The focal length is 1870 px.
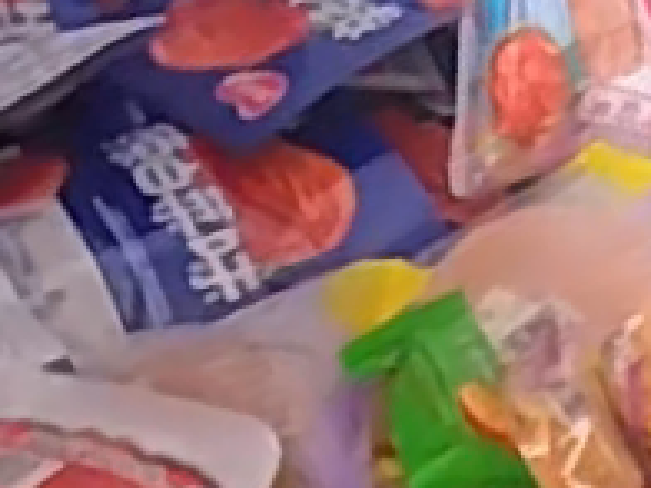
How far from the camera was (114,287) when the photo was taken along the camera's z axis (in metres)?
0.567

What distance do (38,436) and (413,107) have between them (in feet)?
0.692

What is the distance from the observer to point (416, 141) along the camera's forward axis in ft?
2.033

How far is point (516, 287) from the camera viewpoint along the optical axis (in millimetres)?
545

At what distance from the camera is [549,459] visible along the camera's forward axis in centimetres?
45.3

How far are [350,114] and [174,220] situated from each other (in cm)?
8.2

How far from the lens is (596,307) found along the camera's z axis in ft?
1.754

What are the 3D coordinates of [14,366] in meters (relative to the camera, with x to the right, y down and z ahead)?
(-0.085, 0.034, 0.521)

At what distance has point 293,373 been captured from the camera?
1.624 feet

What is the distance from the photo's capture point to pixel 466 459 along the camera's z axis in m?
0.464

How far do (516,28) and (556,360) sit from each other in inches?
6.77

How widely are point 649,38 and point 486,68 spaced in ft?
0.185

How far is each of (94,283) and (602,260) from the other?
0.500 ft

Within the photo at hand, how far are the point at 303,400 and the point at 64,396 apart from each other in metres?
0.067

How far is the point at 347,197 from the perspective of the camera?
59.9cm

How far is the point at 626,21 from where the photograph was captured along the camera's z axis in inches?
23.96

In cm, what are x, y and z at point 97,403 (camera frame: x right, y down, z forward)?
(-6.0, 4.2, 50.3)

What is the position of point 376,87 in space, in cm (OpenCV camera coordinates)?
(1.8, -5.3, 63.8)
